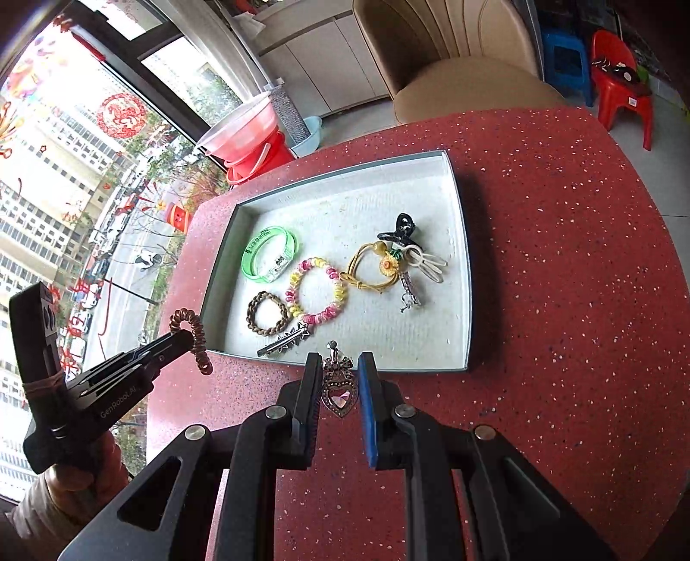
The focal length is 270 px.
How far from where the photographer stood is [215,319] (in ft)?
1.026

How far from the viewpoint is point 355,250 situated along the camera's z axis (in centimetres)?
26.6

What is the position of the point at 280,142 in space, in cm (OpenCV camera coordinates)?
(-24.7, -65.4, 99.1)

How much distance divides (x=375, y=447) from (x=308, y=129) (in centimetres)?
159.3

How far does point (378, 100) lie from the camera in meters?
1.305

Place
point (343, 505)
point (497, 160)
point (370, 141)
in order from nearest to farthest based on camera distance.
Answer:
point (343, 505), point (497, 160), point (370, 141)

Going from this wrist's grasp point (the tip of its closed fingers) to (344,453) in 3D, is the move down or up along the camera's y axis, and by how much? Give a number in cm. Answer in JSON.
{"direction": "down", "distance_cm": 10.0}

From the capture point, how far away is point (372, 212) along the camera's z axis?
275mm

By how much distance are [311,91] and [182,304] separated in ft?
4.782

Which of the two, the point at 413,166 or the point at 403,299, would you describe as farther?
the point at 413,166

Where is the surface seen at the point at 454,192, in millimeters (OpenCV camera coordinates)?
(106, -93, 212)

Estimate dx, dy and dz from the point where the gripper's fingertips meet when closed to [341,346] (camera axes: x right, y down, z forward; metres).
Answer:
(0.002, 0.010, 0.106)

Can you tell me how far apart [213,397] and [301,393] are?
261 mm

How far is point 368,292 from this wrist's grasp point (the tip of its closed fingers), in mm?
123

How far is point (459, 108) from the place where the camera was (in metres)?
0.453

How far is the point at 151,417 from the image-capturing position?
0.332 m

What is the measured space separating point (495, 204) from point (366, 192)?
145mm

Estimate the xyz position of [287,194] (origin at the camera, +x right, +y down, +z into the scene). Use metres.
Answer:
(-0.065, -0.130, 0.324)

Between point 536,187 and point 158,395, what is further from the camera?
point 158,395

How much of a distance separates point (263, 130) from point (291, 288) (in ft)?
3.032

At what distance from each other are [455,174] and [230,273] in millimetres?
307

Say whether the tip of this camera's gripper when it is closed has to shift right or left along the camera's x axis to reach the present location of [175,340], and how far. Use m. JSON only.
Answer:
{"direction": "left", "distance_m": 0.134}

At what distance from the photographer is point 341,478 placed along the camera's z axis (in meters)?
0.190

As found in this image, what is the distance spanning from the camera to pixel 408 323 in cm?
21.6

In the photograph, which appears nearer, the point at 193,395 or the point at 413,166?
the point at 413,166

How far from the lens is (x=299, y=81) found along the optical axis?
1.141 meters

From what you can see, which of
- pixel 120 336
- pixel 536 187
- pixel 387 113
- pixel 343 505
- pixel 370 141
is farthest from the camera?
pixel 387 113
